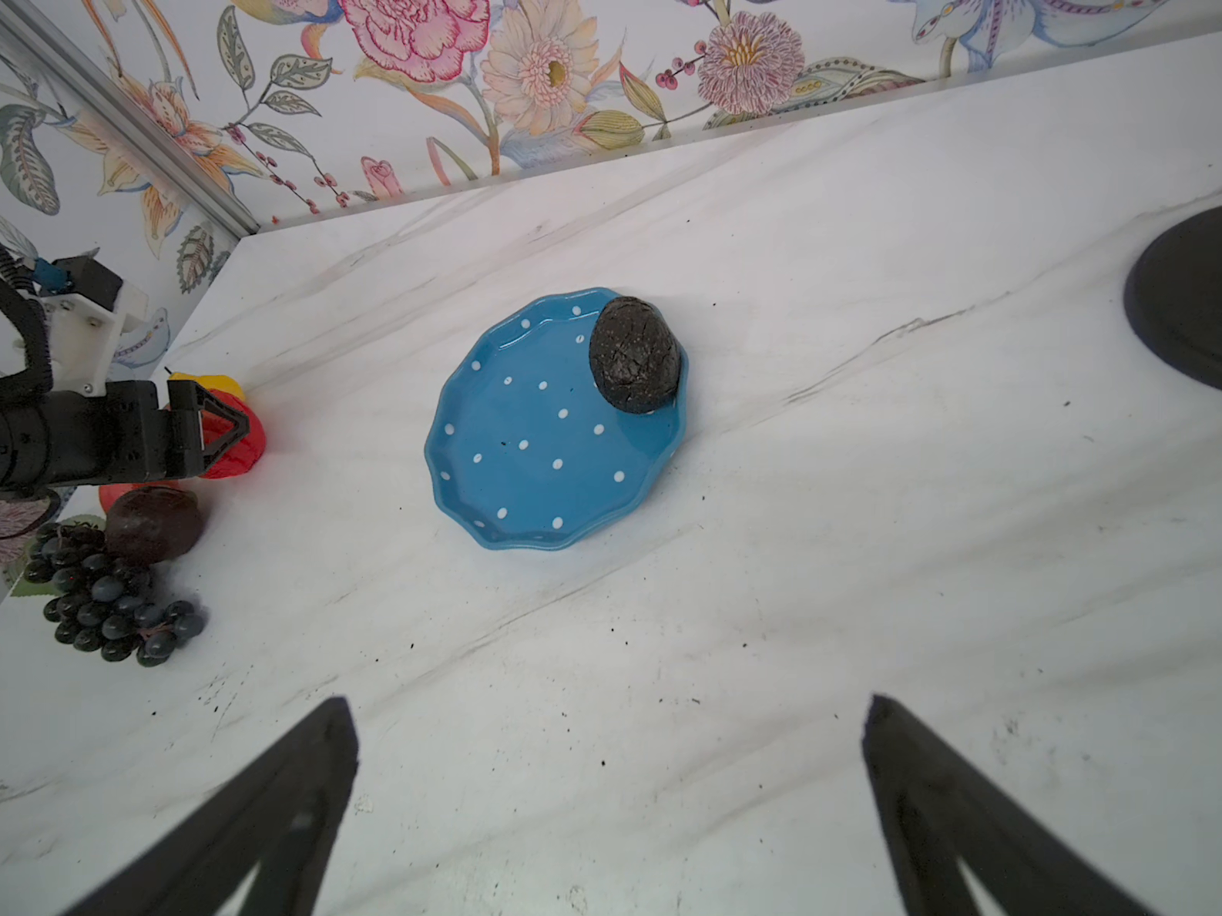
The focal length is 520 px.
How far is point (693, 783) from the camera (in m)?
0.251
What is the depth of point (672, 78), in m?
0.475
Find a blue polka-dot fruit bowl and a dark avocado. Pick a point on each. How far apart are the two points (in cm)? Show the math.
Blue polka-dot fruit bowl: at (542, 433), depth ≈ 36.8 cm
Dark avocado: at (634, 352), depth ≈ 30.5 cm
Gap across the image ≈ 7.6 cm
Depth gap = 36.8 − 30.5 = 6.3 cm
Total distance = √(gap across the image² + depth gap²) = √(7.6² + 6.3²) = 9.9 cm
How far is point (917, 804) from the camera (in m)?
0.082
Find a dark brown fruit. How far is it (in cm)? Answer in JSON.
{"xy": [152, 521], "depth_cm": 41.8}
